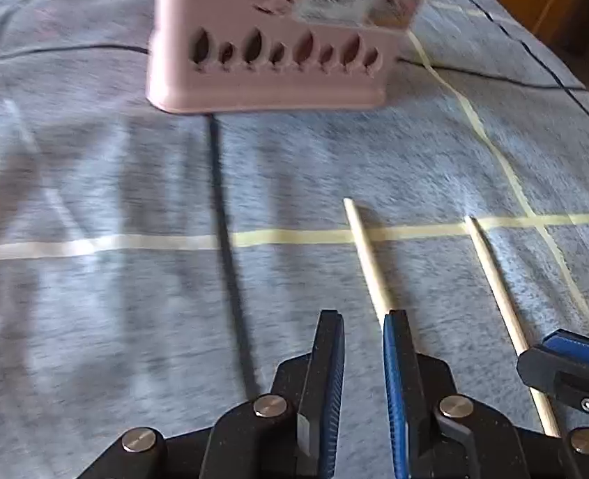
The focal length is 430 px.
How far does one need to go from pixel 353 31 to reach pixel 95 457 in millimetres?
227

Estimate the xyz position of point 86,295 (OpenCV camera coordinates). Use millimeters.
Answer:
(-80, 22, 149)

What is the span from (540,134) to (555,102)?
8.6 cm

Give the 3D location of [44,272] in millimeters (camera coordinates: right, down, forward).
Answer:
(-101, 14, 150)

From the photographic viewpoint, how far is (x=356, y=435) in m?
0.14

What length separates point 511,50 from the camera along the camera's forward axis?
36.8 centimetres

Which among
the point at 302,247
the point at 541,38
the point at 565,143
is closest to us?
the point at 302,247

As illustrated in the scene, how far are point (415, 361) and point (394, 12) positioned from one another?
189 millimetres

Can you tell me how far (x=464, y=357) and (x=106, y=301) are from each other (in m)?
0.14

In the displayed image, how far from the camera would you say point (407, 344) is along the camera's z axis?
0.330ft

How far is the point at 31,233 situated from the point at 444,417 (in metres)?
0.17

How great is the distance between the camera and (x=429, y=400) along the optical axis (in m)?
0.08

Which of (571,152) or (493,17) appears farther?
(493,17)

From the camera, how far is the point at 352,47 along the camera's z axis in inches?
8.66

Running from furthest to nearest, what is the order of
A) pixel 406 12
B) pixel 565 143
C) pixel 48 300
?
pixel 565 143
pixel 406 12
pixel 48 300

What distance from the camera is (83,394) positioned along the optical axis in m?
0.13

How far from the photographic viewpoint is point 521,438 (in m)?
0.07

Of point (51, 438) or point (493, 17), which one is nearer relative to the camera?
point (51, 438)

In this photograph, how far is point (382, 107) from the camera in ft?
0.83

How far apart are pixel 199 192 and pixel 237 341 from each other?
0.236 ft

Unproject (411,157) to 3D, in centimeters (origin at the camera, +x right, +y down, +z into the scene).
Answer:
(6.5, -4.5, 23.0)

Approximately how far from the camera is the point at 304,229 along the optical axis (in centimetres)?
18.7

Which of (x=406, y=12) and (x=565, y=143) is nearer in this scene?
(x=406, y=12)
